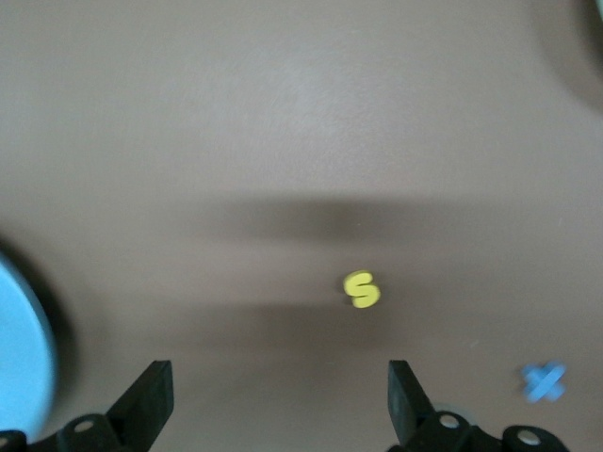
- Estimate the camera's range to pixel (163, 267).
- 25.9 centimeters
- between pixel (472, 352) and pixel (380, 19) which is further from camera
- pixel (472, 352)
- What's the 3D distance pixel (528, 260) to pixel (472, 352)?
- 7.7 centimeters
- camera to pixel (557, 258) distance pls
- 25.0 centimeters
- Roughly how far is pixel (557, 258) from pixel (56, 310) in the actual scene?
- 36.0 centimeters
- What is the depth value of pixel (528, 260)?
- 25.1 centimeters
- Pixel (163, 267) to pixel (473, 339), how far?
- 22.9 centimeters
